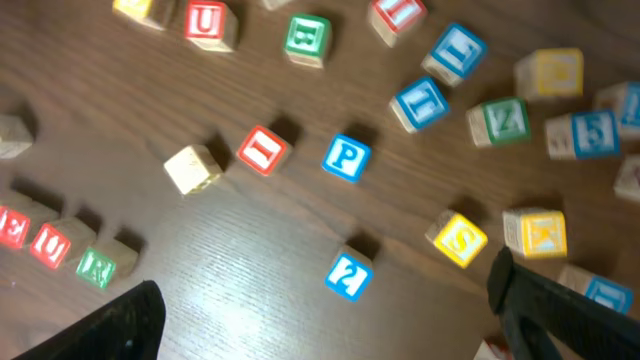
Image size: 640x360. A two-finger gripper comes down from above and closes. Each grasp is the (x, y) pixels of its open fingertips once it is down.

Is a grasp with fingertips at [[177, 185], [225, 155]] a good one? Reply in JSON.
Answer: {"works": true}

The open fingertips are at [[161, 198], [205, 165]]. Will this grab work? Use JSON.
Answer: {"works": false, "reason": "finger_hits_object"}

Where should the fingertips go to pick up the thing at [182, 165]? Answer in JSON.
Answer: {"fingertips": [[171, 191], [232, 148]]}

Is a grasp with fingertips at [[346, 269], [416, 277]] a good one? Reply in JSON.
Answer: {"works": false, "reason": "finger_hits_object"}

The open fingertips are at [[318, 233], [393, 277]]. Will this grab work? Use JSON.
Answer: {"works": true}

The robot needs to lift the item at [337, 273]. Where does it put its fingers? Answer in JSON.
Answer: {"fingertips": [[322, 251], [375, 282]]}

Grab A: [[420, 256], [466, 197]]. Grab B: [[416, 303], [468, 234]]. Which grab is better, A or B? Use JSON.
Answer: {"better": "A", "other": "finger_hits_object"}

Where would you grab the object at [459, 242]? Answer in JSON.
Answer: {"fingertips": [[434, 254], [471, 215]]}

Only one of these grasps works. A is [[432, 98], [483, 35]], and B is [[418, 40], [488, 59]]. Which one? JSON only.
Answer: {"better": "B", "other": "blocked"}

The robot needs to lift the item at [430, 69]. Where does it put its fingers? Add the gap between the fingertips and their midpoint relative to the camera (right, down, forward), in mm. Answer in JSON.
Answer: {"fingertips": [[421, 41], [476, 80]], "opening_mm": 54, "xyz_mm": [107, -95, 261]}

